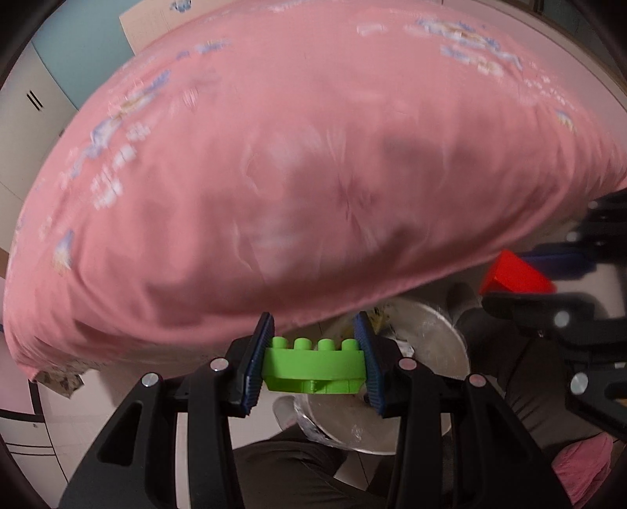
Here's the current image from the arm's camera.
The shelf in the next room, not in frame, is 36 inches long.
Question: Would the point located at column 427, row 333 be more than 150 millimeters from the camera in this shot?
Answer: Yes

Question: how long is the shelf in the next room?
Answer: The shelf is 36 inches long.

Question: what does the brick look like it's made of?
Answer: Molded plastic

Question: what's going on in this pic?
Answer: A black gripper holds a green toy brick above a round metal container, with pink floral fabric behind it and another gripper holding a red block at the right.

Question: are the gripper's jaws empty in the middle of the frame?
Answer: No, they're closed on something.

